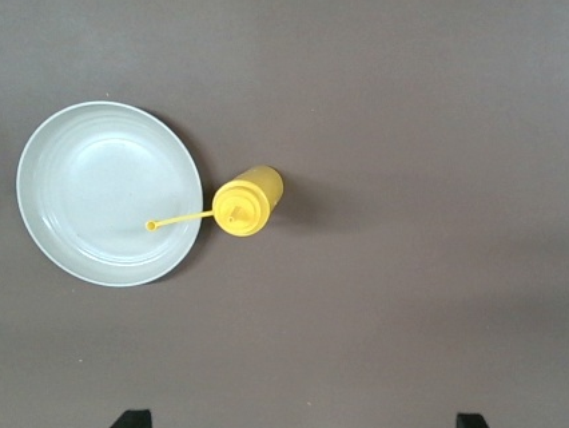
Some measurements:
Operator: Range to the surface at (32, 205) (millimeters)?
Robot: 588
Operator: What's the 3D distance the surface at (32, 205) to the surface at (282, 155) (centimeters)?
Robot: 27.5
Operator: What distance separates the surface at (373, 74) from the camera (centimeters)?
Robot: 53.8
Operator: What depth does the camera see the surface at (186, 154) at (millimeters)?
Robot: 559
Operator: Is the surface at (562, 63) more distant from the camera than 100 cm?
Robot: no
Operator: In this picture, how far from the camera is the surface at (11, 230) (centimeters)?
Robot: 61.7
